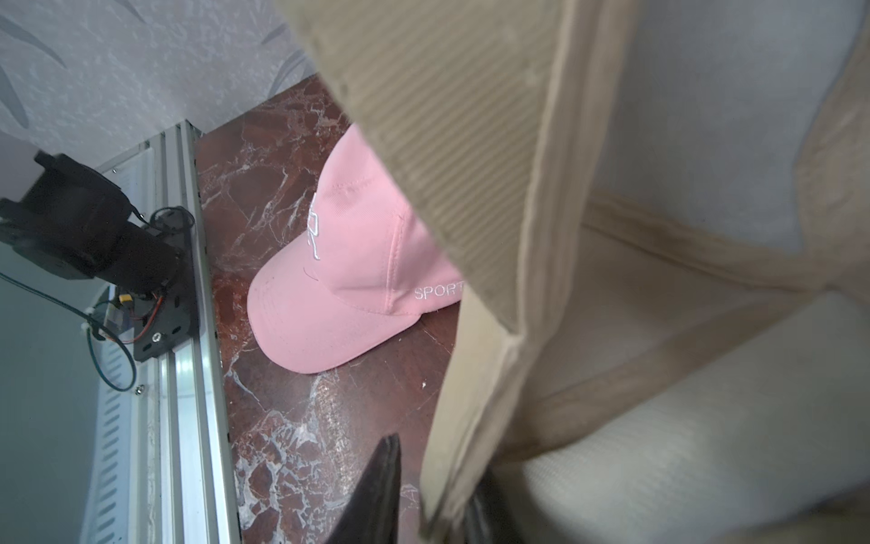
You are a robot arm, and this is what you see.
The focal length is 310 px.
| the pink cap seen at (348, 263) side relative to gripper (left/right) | left |
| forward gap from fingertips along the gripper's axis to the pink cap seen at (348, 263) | 15.3 cm |
